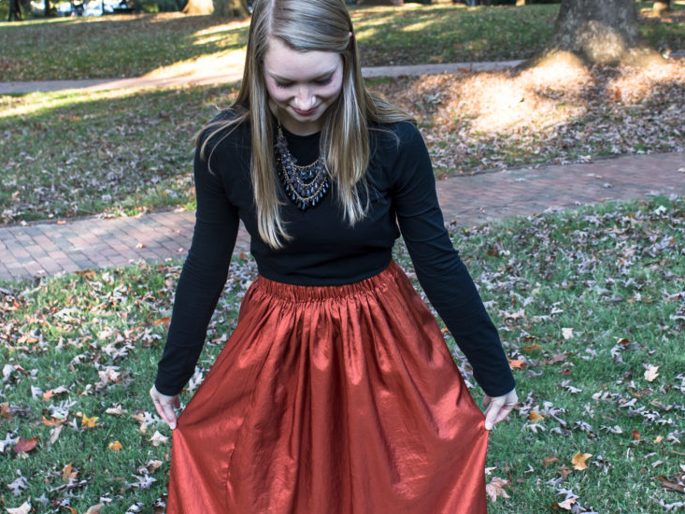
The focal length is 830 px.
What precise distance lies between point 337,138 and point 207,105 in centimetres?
1240

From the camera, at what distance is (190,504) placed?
2.29 metres

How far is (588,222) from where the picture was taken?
6.79 m

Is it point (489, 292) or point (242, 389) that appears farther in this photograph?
point (489, 292)

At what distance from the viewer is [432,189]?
2.22 m

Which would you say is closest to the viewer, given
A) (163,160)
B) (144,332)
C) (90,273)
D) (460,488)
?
(460,488)

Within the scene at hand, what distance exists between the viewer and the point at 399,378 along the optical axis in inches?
84.5

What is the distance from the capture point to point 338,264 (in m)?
2.19

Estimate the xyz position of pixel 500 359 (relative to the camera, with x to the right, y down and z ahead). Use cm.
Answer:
(42, 27, 222)

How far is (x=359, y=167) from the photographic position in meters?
2.08

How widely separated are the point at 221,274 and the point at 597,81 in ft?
38.0

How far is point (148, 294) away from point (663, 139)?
705cm

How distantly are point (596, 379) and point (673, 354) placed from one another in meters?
0.48

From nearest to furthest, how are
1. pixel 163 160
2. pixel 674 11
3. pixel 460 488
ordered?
pixel 460 488, pixel 163 160, pixel 674 11

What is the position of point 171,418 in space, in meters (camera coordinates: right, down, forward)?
(-0.50, 0.47, 2.45)

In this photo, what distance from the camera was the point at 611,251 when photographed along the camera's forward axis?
6158 millimetres

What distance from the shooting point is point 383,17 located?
25.3 metres

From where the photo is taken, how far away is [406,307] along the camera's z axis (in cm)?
223

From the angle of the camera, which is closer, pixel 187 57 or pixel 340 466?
pixel 340 466

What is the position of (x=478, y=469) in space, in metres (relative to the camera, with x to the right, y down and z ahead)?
(0.36, 0.56, 2.18)

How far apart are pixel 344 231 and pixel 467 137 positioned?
909 centimetres

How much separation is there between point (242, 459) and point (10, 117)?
13.5 meters
